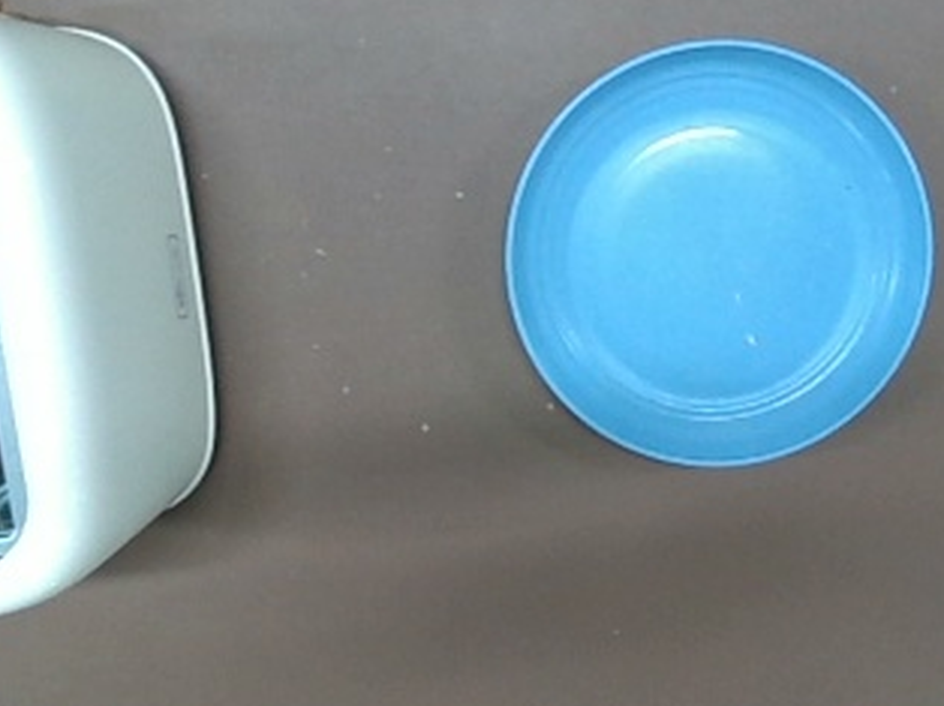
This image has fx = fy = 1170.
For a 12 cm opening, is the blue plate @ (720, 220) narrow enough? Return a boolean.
False
